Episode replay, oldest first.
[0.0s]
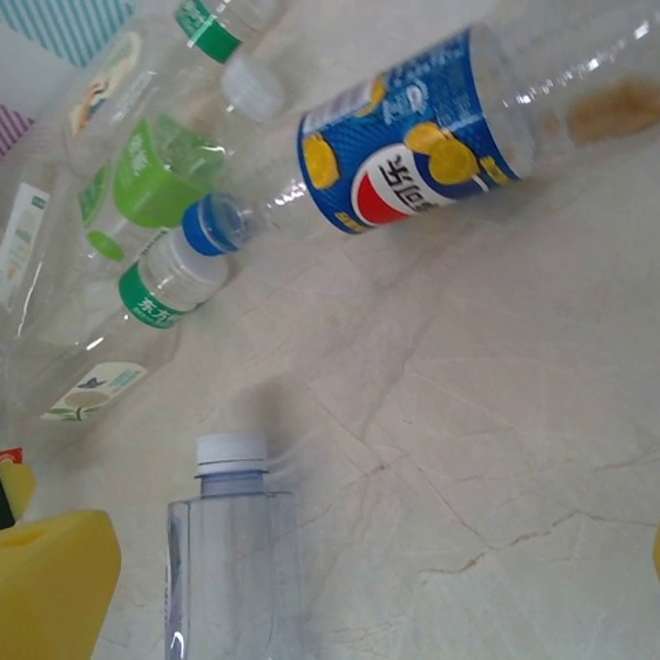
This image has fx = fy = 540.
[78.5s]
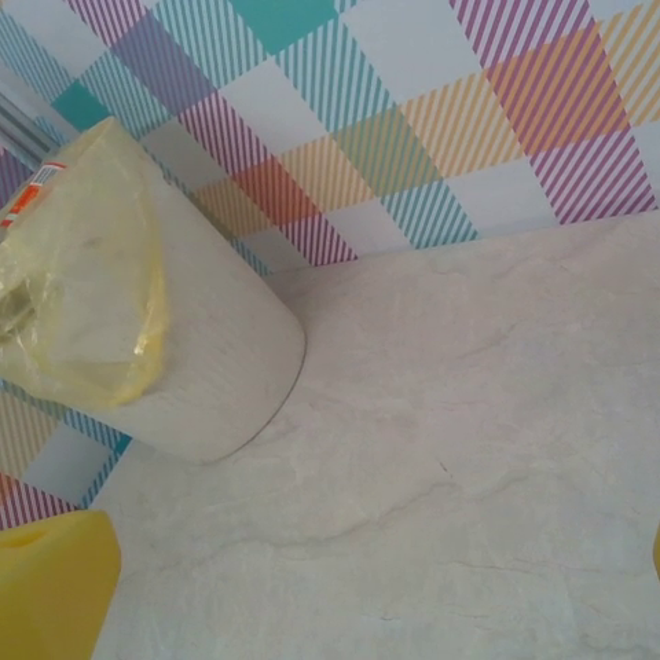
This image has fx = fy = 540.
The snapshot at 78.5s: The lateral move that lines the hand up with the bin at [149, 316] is 20 cm to the left.
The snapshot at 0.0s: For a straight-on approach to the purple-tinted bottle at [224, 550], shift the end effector 6 cm to the left and 11 cm down.
